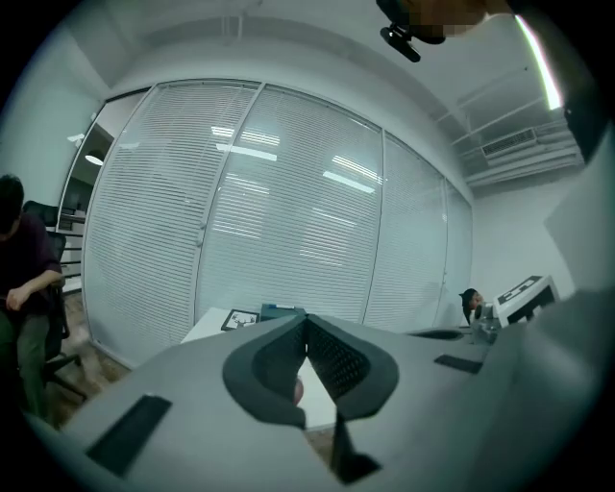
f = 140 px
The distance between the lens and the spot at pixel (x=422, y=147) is 1.152 meters.
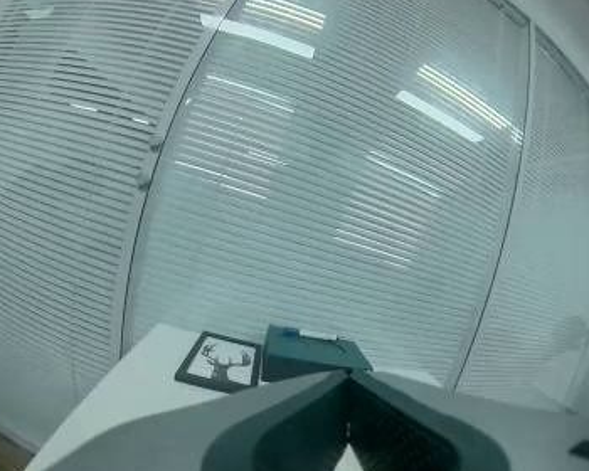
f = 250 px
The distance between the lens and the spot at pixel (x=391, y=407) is 0.071 meters.
